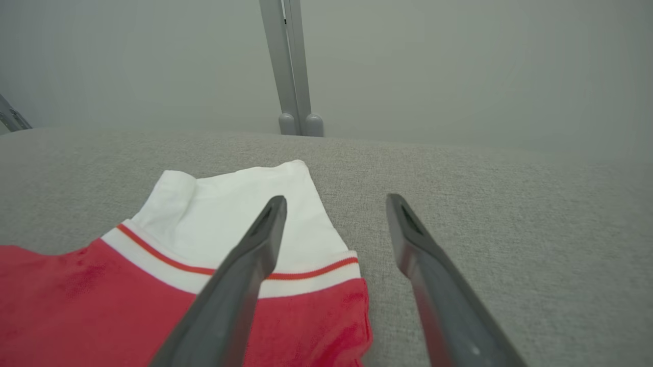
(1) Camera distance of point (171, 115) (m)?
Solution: 0.673 meters
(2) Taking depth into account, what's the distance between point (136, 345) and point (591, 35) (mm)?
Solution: 645 millimeters
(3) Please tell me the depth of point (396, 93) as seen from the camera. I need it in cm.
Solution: 50.1 centimeters
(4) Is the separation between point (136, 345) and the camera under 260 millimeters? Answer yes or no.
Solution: yes
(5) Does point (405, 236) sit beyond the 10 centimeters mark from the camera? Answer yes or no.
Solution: no
